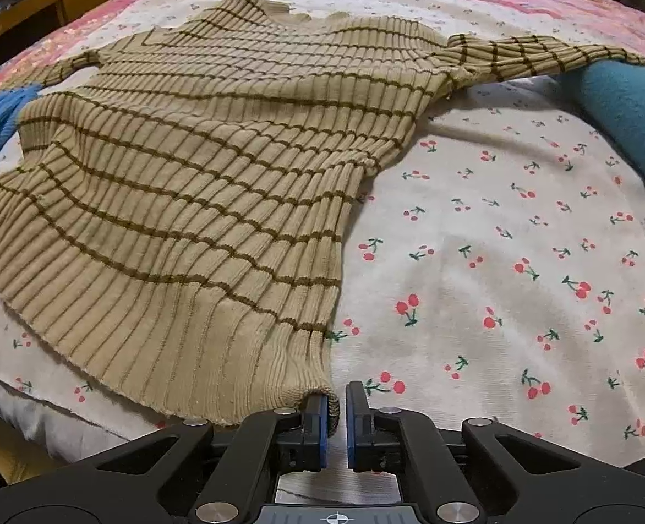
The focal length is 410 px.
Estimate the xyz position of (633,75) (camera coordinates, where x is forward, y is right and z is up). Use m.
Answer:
(0.269, 0.283, 0.181)

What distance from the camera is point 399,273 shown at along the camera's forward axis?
0.718 feet

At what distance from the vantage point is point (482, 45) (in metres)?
0.316

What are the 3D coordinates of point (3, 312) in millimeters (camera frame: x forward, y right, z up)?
(226, -228, -30)

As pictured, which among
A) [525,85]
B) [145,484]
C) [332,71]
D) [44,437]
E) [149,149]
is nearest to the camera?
[145,484]

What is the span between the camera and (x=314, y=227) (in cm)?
22.9

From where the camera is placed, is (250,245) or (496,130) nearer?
(250,245)

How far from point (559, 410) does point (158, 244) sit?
0.798 ft

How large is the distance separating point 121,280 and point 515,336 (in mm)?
224

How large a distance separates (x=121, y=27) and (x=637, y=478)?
0.821m

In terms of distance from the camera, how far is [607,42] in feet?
1.754

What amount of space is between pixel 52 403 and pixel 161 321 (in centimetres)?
8.5

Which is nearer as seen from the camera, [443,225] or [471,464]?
[471,464]

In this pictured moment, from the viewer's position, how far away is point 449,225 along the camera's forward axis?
0.240 metres

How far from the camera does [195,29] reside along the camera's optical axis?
1.449ft

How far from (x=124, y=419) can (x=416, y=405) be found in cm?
14.4

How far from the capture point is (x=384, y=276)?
0.220 m

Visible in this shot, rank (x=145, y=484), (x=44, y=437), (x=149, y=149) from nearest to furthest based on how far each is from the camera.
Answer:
1. (x=145, y=484)
2. (x=44, y=437)
3. (x=149, y=149)

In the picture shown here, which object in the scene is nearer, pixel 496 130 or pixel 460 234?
pixel 460 234

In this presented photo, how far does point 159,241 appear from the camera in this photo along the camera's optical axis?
23.9cm

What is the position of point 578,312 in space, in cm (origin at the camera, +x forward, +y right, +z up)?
(19.9, 14.5, -2.6)

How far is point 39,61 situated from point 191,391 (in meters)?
0.735

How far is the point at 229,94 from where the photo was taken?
32.5 cm
